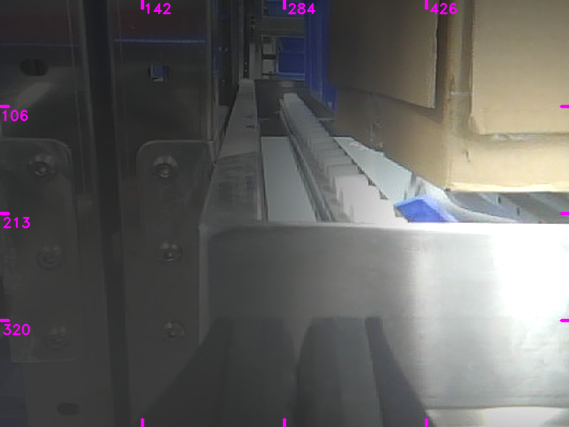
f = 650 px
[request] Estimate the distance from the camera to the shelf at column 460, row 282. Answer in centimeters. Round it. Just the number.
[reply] 22
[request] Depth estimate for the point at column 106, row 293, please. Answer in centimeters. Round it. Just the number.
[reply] 35
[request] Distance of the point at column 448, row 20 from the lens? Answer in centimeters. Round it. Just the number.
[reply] 36
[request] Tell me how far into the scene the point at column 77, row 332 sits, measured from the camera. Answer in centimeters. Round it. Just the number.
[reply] 35
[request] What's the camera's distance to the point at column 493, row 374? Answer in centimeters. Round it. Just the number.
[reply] 23
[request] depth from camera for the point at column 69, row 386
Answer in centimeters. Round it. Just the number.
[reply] 37
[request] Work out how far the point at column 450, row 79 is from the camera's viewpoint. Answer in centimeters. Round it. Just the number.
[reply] 36
